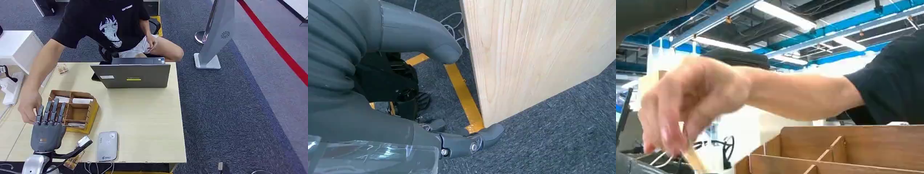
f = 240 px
Question: Hey, which is nearer the camera, the spot at pixel x=736, y=63 or the spot at pixel x=893, y=130?
[A] the spot at pixel x=736, y=63
[B] the spot at pixel x=893, y=130
Answer: [B] the spot at pixel x=893, y=130

Question: Hey, which is nearer the camera, the spot at pixel x=637, y=131 or the spot at pixel x=704, y=152?
[A] the spot at pixel x=704, y=152
[B] the spot at pixel x=637, y=131
Answer: [A] the spot at pixel x=704, y=152

Question: Distance of the spot at pixel x=893, y=130 relative to the spot at pixel x=704, y=152?
[A] 18.9 in
[B] 3.5 in
[C] 6.2 in
[D] 10.8 in
Answer: [A] 18.9 in

Question: How far is the spot at pixel x=736, y=63 from the spot at pixel x=637, y=131?
[A] 83.4 in
[B] 39.0 in
Answer: [B] 39.0 in

